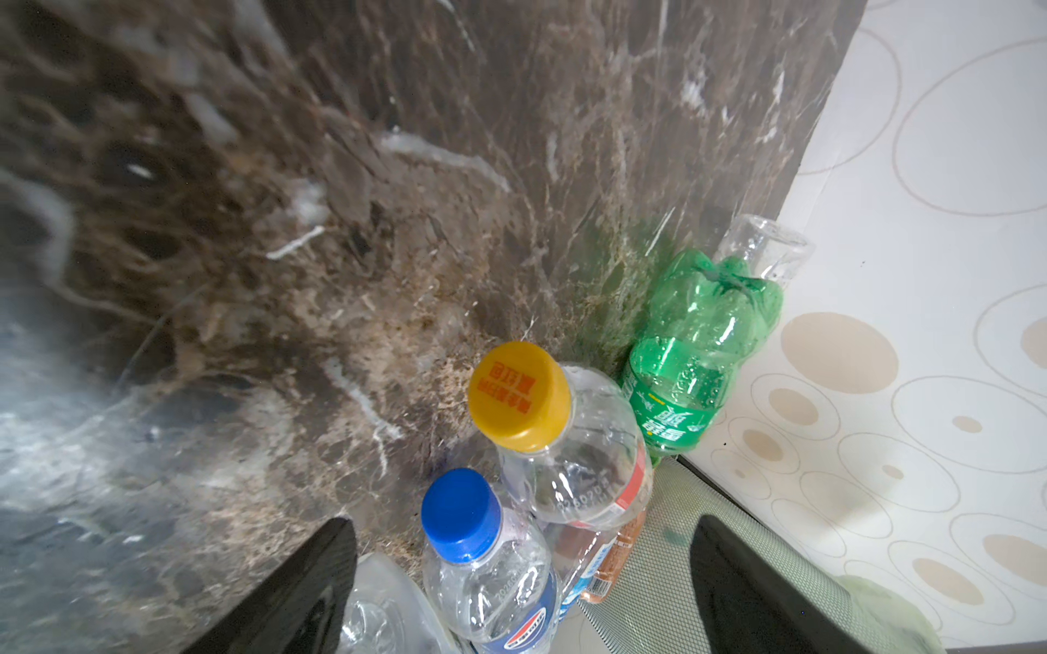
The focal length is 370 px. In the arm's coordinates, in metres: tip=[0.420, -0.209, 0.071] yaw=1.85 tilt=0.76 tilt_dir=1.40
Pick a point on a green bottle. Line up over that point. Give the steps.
Green bottle: at (714, 303)
Where the gripper would land: (404, 390)
Error right in the image ~ 0.144 m
Error up in the image ~ -0.016 m (measured in the arm's xy plane; from this camera angle, the point appears above the landing spot)
Image right, in the arm's axes = (cos(yaw), sin(yaw)) = (cos(1.85), sin(1.85)) = (-0.276, 0.961)
Image up, in the arm's axes = (-sin(yaw), cos(yaw)) = (-0.961, -0.276)
Move = error right * image right + error up * image up = 0.144 * (-0.276, 0.961) + (-0.016) * (-0.961, -0.276) = (-0.024, 0.143) m
Target = tip + move = (0.420, -0.209) + (-0.024, 0.143) = (0.396, -0.066) m
Length of the move = sqrt((-0.024)**2 + 0.143**2) = 0.145 m
Lined up to begin with (within 0.02 m)? 0.145 >= 0.02, so no
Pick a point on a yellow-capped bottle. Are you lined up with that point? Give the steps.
Yellow-capped bottle: at (554, 414)
Where the gripper would land: (404, 390)
Error right in the image ~ 0.027 m
Error up in the image ~ 0.010 m (measured in the arm's xy plane; from this camera angle, the point appears below the landing spot)
Image right, in the arm's axes = (cos(yaw), sin(yaw)) = (cos(1.85), sin(1.85)) = (-0.276, 0.961)
Image up, in the arm's axes = (-sin(yaw), cos(yaw)) = (-0.961, -0.276)
Move = error right * image right + error up * image up = 0.027 * (-0.276, 0.961) + 0.010 * (-0.961, -0.276) = (-0.017, 0.023) m
Target = tip + move = (0.420, -0.209) + (-0.017, 0.023) = (0.403, -0.186) m
Length of the move = sqrt((-0.017)**2 + 0.023**2) = 0.029 m
Lined up (within 0.02 m)? 0.029 >= 0.02, so no
